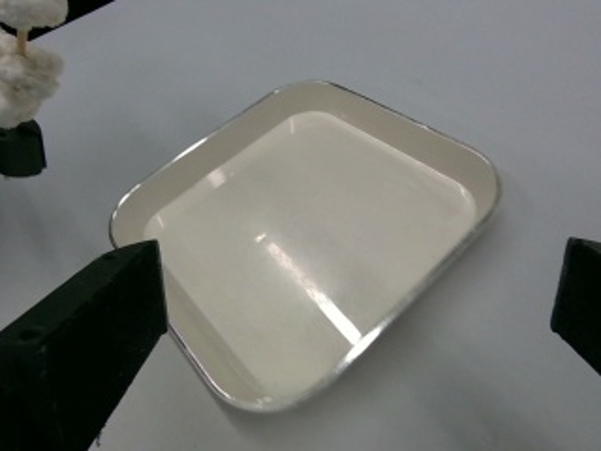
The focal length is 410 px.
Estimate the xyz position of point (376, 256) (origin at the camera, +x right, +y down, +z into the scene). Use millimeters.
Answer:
(34, 14, 180)

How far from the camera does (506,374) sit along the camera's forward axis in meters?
0.141

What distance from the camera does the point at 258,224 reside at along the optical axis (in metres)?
0.208

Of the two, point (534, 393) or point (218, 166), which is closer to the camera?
point (534, 393)

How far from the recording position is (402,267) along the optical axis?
0.570ft

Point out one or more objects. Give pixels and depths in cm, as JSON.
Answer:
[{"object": "shallow cream tray", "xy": [318, 245], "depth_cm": 19.1}]

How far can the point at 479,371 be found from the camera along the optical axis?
0.144 meters

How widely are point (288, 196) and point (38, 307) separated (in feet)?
0.511

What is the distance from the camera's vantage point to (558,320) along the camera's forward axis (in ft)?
0.285

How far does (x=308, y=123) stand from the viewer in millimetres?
250

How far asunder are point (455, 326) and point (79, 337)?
0.439 ft

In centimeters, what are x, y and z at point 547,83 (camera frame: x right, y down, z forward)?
(14.2, -8.2, 22.6)

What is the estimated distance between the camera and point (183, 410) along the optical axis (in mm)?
161

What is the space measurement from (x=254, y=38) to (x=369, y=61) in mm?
110

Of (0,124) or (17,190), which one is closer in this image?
(0,124)

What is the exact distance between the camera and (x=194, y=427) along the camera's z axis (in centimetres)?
15.6

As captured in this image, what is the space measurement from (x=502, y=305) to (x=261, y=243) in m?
0.110

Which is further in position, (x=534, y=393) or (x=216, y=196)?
(x=216, y=196)
